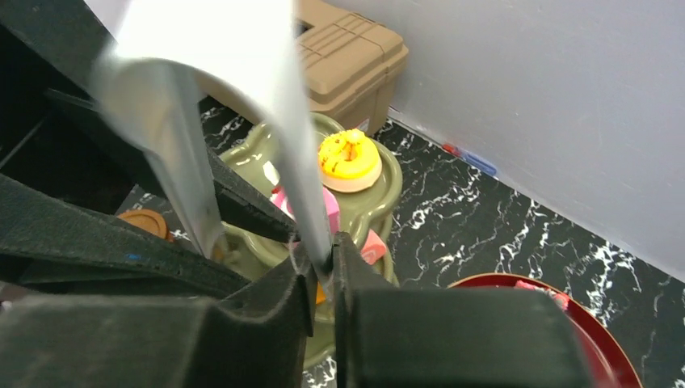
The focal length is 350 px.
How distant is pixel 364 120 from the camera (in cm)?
66.8

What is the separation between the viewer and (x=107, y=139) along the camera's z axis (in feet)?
0.39

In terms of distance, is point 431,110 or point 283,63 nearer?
point 283,63

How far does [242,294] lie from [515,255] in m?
0.60

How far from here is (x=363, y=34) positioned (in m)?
0.59

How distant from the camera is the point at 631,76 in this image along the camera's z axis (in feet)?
1.55

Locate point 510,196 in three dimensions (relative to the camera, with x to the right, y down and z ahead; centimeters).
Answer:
(31.9, -0.2, 66.3)

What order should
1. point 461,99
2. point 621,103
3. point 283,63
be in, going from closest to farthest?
point 283,63
point 621,103
point 461,99

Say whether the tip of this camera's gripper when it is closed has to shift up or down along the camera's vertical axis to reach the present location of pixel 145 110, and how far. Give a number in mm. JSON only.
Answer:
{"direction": "up", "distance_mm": 42}

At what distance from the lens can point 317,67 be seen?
0.53 meters

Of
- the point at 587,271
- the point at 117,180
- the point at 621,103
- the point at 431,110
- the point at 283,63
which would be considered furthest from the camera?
the point at 431,110

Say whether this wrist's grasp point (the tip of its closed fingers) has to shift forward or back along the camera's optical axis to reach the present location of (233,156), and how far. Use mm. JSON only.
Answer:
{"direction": "forward", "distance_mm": 225}

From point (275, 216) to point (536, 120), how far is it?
1.968 feet

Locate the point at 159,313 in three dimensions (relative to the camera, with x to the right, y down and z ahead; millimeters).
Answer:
(-17, 11, 32)

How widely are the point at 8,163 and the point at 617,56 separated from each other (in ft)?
2.06

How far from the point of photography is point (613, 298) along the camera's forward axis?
0.55 m

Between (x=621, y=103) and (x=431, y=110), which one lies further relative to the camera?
(x=431, y=110)

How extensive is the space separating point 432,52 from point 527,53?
168mm

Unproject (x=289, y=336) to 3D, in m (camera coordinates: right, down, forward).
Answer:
(-0.010, 0.027, 0.067)

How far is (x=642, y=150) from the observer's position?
514 mm

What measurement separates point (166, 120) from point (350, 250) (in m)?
0.07

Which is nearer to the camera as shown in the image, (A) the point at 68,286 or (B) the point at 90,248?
(B) the point at 90,248

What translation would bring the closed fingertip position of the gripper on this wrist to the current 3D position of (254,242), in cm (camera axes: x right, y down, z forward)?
(-7.0, 2.2, 16.0)

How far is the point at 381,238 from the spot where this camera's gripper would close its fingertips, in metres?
0.29

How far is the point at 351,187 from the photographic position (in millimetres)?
342

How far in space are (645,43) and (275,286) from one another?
0.58 metres

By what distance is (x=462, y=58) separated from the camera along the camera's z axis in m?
0.62
